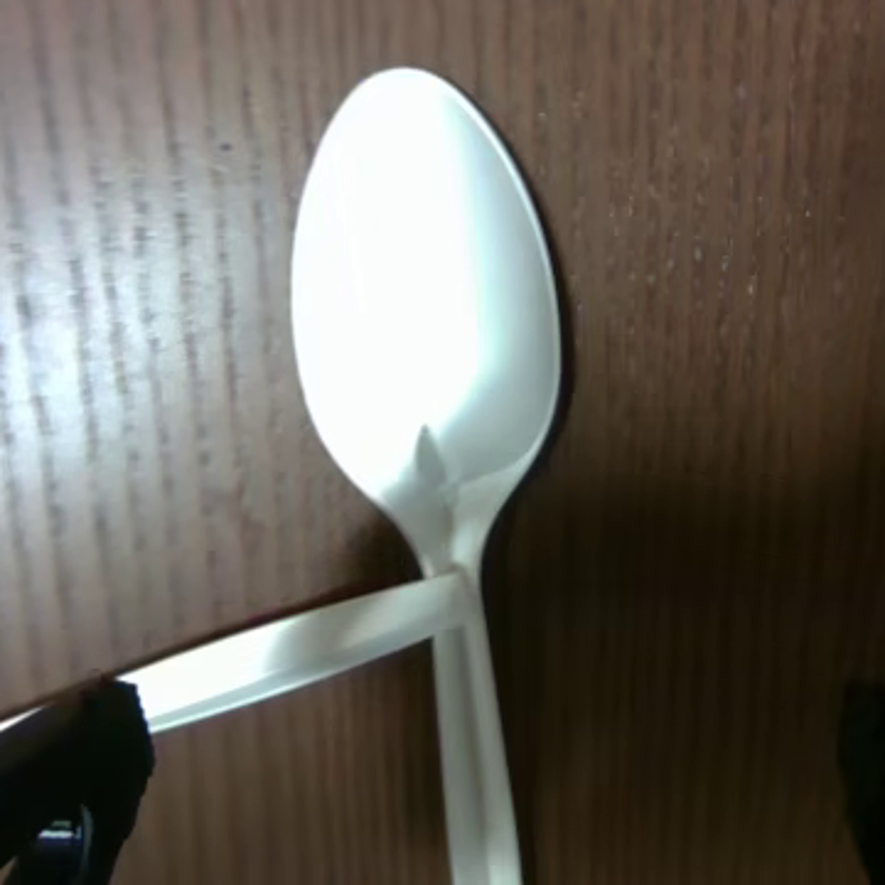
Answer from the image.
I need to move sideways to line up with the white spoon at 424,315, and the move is 0.008 metres left.
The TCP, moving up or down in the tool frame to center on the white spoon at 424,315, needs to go 0.038 metres up.
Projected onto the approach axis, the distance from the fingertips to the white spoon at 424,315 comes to 0.039 metres.
